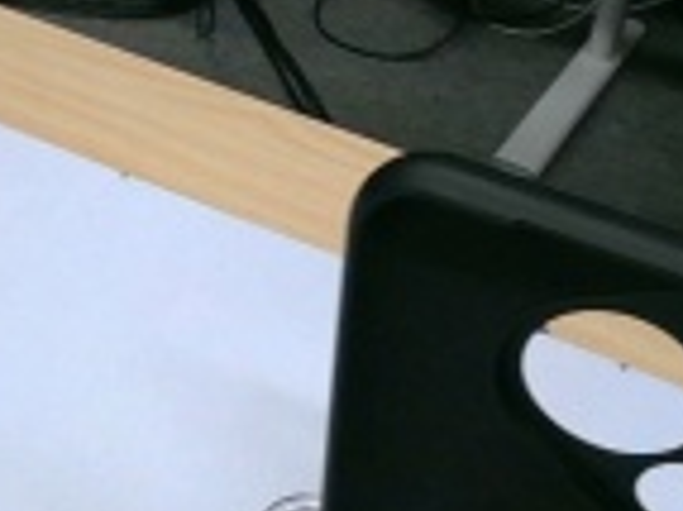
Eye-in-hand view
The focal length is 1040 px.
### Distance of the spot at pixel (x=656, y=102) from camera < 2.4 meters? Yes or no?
yes

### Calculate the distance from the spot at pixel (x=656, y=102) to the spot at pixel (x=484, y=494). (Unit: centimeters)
157.5 centimeters

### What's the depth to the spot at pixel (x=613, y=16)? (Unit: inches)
64.8 inches

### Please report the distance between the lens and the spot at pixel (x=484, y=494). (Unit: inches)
6.7 inches

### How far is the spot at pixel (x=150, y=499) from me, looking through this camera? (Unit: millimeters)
296 millimeters

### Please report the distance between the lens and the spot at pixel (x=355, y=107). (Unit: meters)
1.601 meters

